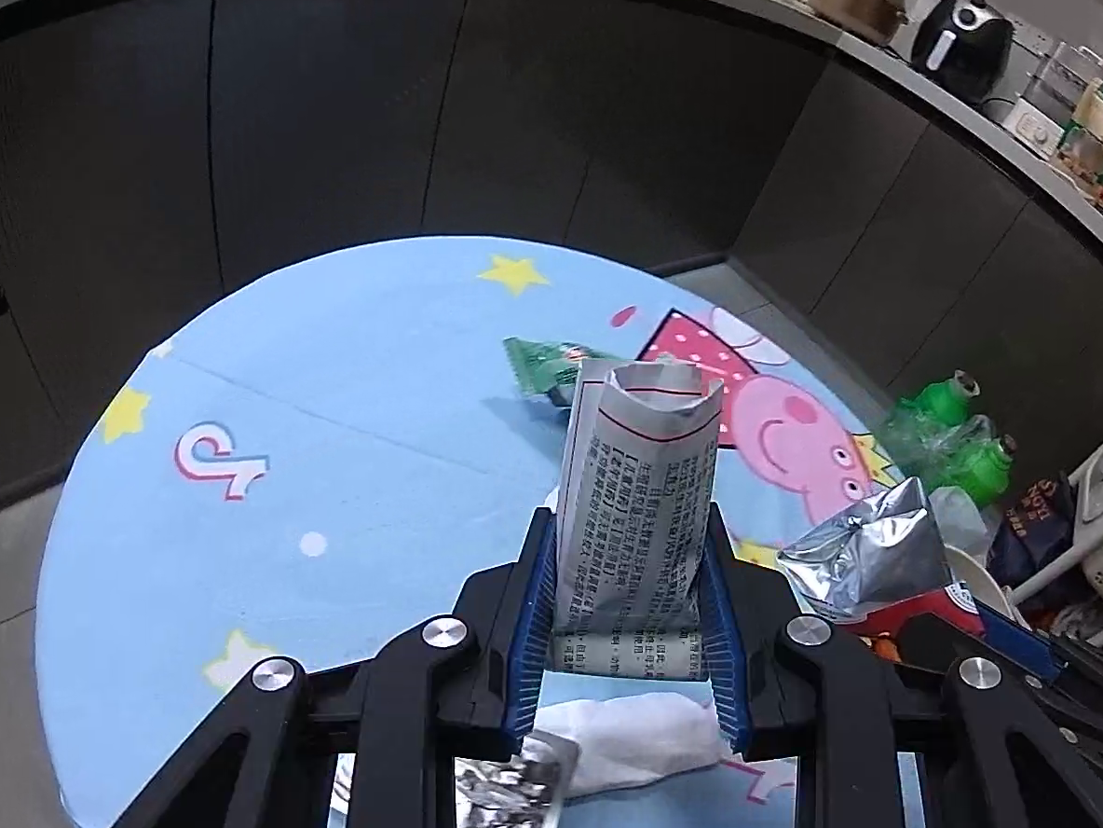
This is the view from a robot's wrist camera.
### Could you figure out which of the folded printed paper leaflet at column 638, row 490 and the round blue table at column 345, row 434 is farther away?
round blue table

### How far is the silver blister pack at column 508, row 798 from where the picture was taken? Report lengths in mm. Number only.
176

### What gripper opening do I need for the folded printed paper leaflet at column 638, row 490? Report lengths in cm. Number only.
2.9

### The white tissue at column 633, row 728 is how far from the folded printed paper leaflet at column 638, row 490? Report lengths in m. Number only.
0.170

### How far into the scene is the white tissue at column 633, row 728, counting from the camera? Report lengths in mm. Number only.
211

